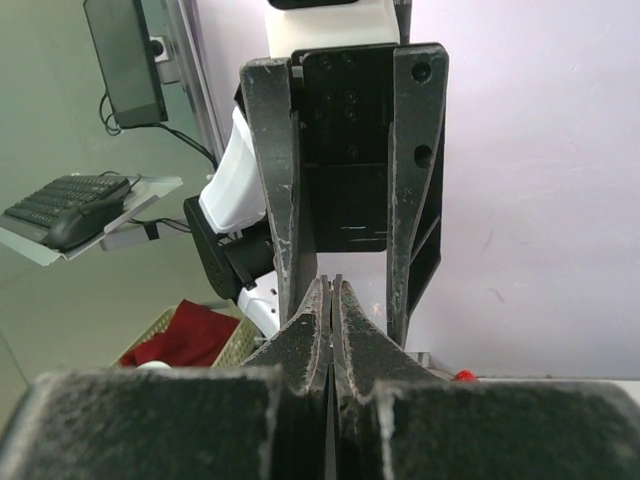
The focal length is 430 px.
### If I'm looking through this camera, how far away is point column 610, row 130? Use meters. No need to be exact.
0.55 m

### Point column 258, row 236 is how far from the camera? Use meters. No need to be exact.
0.52 m

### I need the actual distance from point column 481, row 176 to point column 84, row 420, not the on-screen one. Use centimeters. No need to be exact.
65 cm

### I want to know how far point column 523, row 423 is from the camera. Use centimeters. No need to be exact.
3 cm

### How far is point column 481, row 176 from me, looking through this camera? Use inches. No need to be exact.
25 in

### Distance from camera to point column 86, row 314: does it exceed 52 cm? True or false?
true

